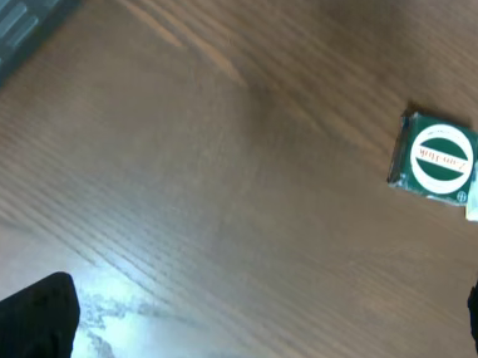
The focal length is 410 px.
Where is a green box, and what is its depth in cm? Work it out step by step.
Pixel: (435, 153)
Endpoints: (395, 148), (471, 168)
Size in the image = sqrt((471 - 395)^2 + (168 - 148)^2) = 79 px
Actual size ≈ 6.4 cm
Distance = focal length * actual size / size in the image = 410 * 6.4 / 79 = 33.2 cm
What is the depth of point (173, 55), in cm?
33.1
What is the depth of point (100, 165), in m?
0.316
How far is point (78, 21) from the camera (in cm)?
32.2
